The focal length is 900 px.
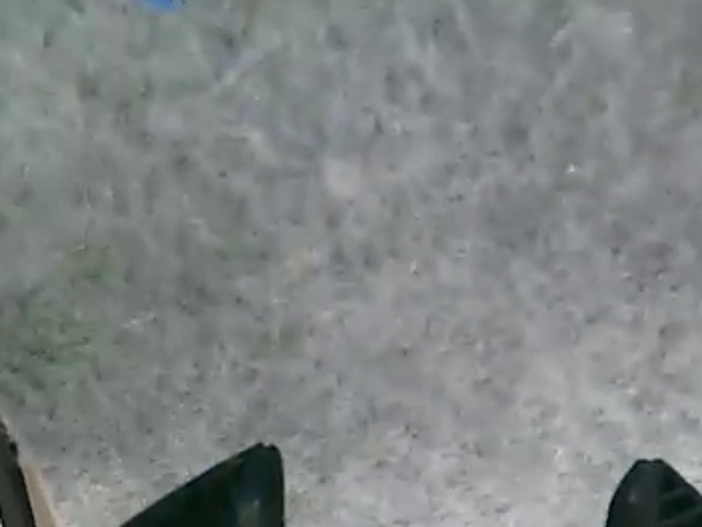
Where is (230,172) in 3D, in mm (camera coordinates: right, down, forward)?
(-22, -17, 169)

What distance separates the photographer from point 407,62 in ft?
0.535

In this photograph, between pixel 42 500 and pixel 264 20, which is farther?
pixel 42 500

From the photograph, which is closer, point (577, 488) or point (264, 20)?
point (264, 20)

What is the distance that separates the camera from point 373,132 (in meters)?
0.167

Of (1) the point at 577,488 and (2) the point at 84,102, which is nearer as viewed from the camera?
(2) the point at 84,102

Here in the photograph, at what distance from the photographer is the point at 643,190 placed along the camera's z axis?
0.172 metres

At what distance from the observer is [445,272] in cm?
17.7

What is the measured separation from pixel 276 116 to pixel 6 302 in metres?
0.064

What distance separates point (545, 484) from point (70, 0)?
13.5cm

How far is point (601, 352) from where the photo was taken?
0.602 feet

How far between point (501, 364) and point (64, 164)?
94mm

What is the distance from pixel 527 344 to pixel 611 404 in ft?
0.077

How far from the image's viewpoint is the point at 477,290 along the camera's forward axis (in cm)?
17.8

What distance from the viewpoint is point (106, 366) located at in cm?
18.1

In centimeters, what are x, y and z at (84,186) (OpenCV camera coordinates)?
(-5.0, -1.4, 16.9)

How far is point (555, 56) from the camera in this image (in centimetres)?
16.4

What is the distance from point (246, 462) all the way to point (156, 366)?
60 millimetres

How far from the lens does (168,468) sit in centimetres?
19.0

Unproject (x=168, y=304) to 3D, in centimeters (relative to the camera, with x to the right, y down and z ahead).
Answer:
(-3.6, 0.8, 17.7)

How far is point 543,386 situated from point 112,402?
8.9 cm
